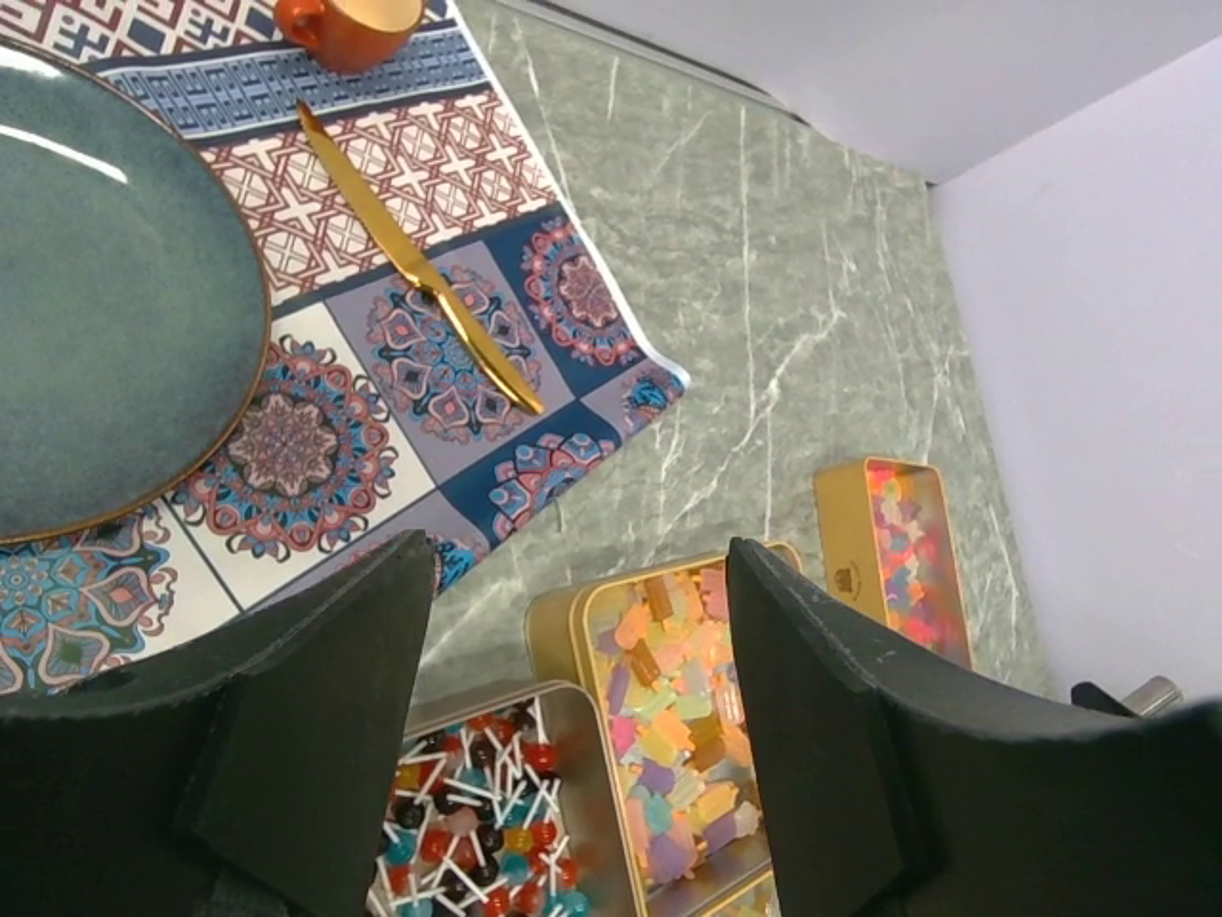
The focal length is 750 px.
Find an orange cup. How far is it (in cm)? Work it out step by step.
Location: (350, 37)
Endpoints: (285, 36), (409, 36)
Span in pixels = 409 - 285 = 124 px
True span: about 6.3 cm
Depth = focal length * true span / span in pixels = 750 * 6.3 / 124 = 38.1 cm
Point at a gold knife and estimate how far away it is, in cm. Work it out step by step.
Location: (392, 239)
Endpoints: (300, 122), (531, 412)
Span in pixels = sqrt((531 - 300)^2 + (412 - 122)^2) = 371 px
True span: about 20.4 cm
Depth = focal length * true span / span in pixels = 750 * 20.4 / 371 = 41.2 cm
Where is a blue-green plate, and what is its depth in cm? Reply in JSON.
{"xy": [134, 291], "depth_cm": 33.0}
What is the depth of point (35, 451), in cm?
29.4
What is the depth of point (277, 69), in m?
0.406
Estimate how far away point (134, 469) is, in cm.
30.7
